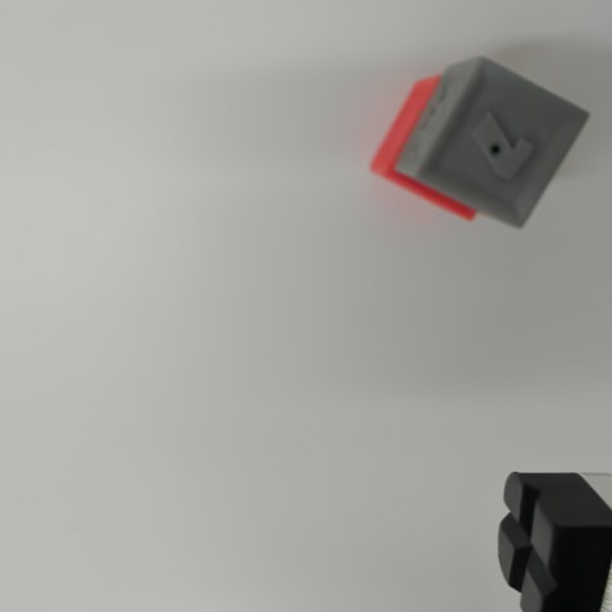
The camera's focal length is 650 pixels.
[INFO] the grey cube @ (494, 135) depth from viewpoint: 29 centimeters
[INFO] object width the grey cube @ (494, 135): 7 centimeters
